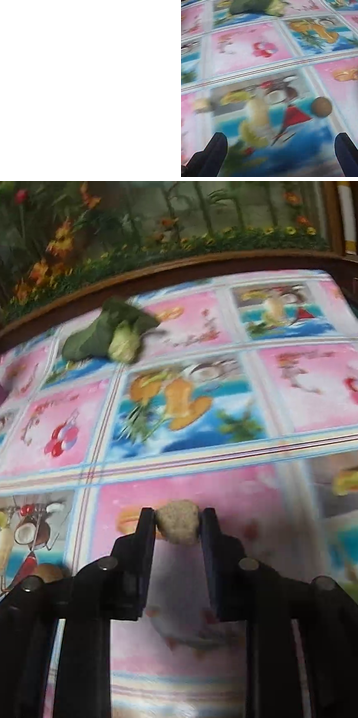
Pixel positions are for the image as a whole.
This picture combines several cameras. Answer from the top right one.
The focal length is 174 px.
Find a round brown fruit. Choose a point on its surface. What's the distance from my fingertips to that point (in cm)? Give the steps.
Where the fingertips would meet: at (280, 134), depth ≈ 13.1 cm
Round brown fruit: at (321, 106), depth ≈ 19.8 cm
Forward = object depth - fingertip depth = 19.8 - 13.1 = 6.7 cm
Right of the fingertips ≈ 4.7 cm
Down from the fingertips ≈ -1.5 cm
Distance = √(forward² + right² + down²) = √(6.7² + 4.7² + (-1.5)²) = 8.3 cm
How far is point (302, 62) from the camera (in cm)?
25.2
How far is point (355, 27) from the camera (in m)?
0.332
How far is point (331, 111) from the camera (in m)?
0.196
